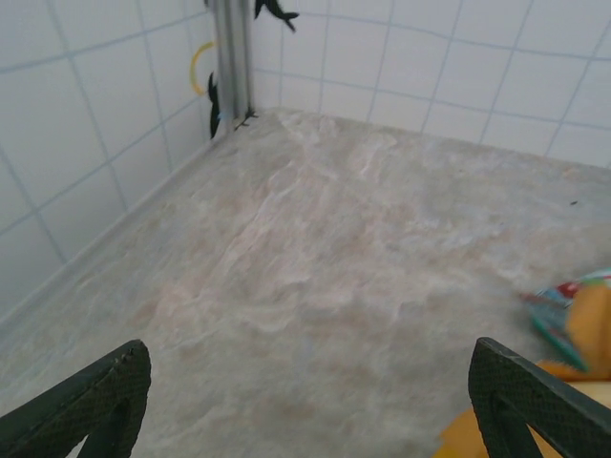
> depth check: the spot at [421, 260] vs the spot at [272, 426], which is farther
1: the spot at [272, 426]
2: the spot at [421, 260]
2
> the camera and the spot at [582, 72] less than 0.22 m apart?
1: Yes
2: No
2
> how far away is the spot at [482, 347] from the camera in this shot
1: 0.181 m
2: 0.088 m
2
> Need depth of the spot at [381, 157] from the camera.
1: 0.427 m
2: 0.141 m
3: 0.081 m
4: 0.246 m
1
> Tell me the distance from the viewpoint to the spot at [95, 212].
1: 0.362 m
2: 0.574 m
1
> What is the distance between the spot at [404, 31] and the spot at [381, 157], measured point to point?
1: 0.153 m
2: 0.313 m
1
